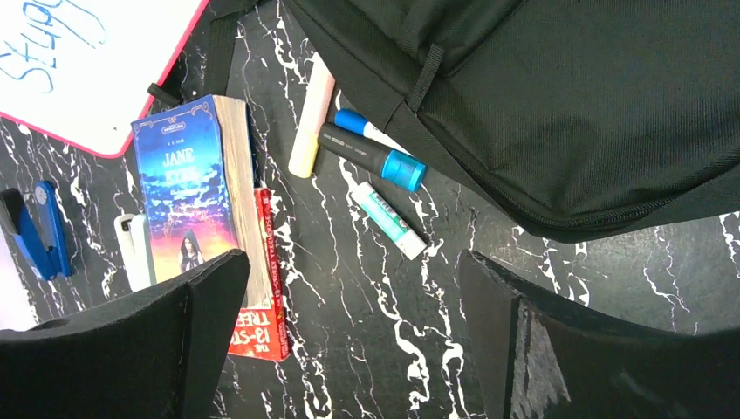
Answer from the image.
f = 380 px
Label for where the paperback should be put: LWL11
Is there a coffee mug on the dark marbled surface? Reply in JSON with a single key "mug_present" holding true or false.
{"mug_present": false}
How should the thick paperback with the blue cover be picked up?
Grip it firmly across the spine and page edges so that it doesn't fall open.
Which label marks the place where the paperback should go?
The paperback should go to the place labelled LWL11.
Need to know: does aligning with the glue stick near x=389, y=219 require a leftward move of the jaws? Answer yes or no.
no
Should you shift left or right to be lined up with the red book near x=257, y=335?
left
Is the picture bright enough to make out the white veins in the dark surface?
Yes, the lighting is bright enough for the white veins to show clearly.
